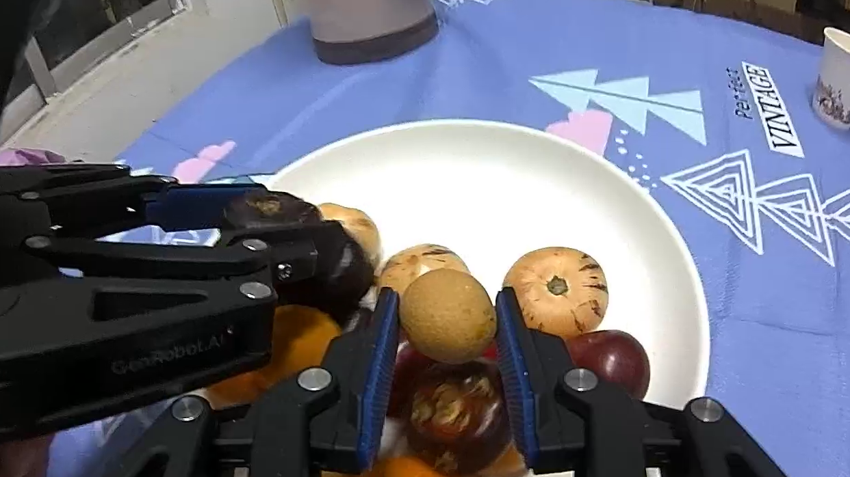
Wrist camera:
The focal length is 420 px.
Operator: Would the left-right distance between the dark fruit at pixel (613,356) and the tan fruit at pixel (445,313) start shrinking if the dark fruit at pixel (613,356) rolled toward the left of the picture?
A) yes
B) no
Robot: A) yes
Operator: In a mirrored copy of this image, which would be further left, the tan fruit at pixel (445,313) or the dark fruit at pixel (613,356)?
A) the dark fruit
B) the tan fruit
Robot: A) the dark fruit
